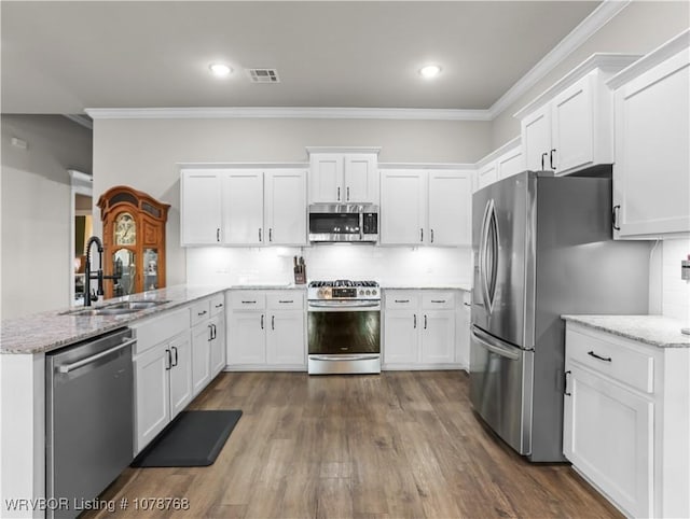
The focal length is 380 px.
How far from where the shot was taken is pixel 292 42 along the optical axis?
3240 mm

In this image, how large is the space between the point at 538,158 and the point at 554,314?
1.26 m

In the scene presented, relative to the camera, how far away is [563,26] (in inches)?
118

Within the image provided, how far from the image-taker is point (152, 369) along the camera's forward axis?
247 centimetres

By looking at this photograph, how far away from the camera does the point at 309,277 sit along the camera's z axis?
4.79 metres

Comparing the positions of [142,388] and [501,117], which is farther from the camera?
[501,117]

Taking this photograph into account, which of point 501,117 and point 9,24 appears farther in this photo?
point 501,117

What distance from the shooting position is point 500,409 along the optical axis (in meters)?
2.61

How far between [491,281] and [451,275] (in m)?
2.18

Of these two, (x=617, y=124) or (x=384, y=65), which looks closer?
(x=617, y=124)

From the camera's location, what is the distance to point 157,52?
134 inches

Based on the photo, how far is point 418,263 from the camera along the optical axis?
486 cm

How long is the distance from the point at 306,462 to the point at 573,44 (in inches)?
151

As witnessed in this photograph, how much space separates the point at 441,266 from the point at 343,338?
1.64 m

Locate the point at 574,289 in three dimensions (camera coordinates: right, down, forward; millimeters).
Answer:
(1406, 182, 2334)

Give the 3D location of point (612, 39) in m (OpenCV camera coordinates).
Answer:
(1.95, -1.61, 2.77)

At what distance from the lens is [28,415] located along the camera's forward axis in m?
1.53

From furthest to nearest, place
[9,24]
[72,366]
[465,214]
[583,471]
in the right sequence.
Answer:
[465,214], [9,24], [583,471], [72,366]

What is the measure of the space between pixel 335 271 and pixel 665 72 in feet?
11.6

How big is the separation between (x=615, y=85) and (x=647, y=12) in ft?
2.35

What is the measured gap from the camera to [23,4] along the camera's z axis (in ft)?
9.12

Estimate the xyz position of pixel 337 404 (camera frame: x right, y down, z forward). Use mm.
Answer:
(-62, 1276, 3346)

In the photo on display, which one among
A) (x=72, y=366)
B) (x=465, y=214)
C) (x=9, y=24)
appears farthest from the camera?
(x=465, y=214)
